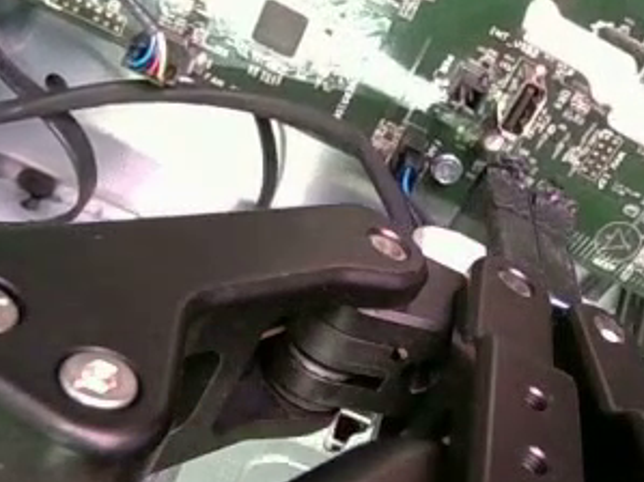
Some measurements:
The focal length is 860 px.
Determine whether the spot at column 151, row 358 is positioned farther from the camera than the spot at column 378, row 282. no
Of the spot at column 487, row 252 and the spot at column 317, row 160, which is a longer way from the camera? the spot at column 317, row 160
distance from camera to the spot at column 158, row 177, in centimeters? roughly 24.9 centimetres
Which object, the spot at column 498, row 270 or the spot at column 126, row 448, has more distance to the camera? the spot at column 498, row 270
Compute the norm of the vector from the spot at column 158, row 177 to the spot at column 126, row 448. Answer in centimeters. roughly 18.4 centimetres
